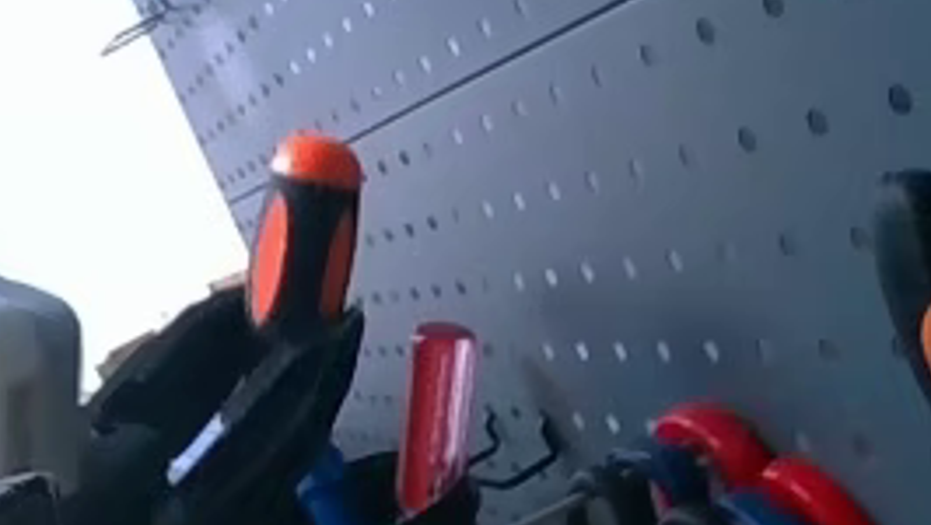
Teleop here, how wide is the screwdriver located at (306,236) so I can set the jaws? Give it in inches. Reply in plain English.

The width of the screwdriver located at (306,236) is 0.9in.

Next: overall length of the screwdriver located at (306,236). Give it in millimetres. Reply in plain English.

Based on the photo, the length of the screwdriver located at (306,236) is estimated at 49mm.

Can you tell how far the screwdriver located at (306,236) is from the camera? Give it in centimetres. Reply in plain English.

The estimated depth of the screwdriver located at (306,236) from the camera is 32.7cm.

